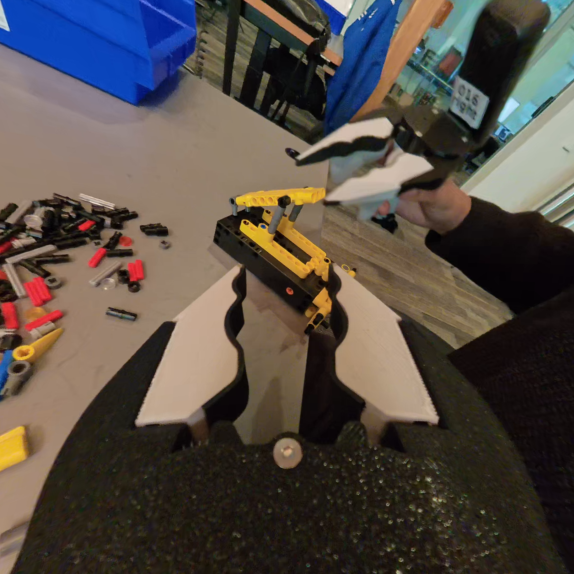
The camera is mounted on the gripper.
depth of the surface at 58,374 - 132 millimetres
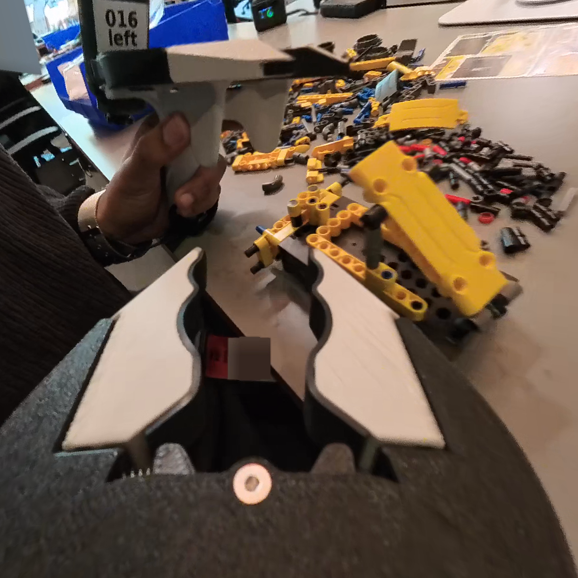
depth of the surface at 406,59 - 382 millimetres
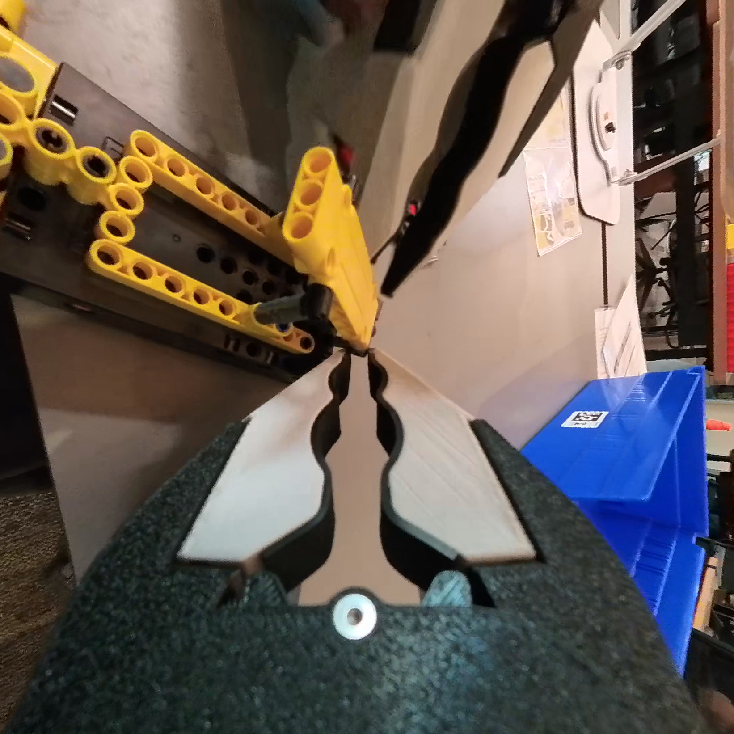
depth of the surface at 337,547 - 183 millimetres
